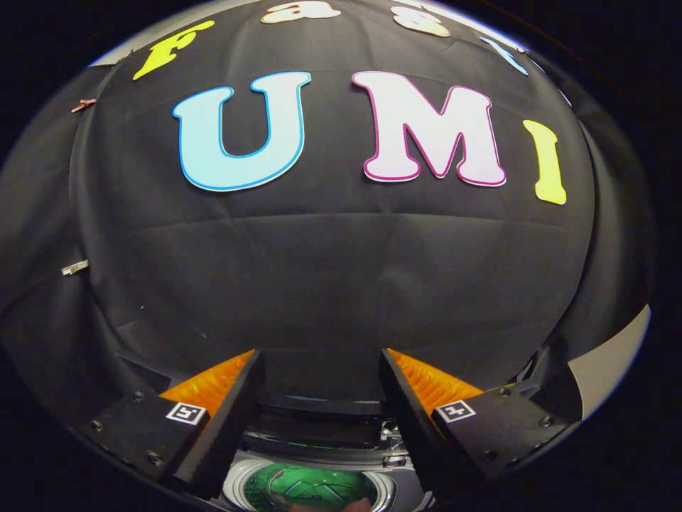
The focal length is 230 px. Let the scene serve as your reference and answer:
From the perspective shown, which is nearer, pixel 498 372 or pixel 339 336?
pixel 339 336

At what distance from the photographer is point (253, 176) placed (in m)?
0.42

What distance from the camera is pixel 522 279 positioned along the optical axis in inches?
20.97

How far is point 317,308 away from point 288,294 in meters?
0.08

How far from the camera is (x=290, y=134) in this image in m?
0.40

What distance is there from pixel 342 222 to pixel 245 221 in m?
0.20

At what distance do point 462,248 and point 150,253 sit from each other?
2.548ft

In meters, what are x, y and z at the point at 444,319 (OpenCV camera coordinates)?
(0.279, 0.190, 0.559)

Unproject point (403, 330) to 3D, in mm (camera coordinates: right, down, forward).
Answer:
(164, 218, 562)

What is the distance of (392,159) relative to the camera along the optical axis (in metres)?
0.43

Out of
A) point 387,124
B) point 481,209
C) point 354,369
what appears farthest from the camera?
point 354,369

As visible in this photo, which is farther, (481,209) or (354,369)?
(354,369)

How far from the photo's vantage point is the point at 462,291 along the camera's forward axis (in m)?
0.54

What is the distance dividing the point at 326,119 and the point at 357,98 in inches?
3.60

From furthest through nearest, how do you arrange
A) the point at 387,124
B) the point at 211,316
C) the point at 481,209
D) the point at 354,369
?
the point at 354,369
the point at 211,316
the point at 481,209
the point at 387,124

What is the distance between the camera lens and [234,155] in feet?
1.32

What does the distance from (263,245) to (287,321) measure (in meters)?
0.22

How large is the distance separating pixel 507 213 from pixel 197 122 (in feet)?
2.56

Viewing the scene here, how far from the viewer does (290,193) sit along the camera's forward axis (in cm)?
44.2

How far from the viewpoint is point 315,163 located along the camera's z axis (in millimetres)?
426

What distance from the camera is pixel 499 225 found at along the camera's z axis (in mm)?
483

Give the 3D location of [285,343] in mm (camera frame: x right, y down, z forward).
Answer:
(-143, 261, 557)
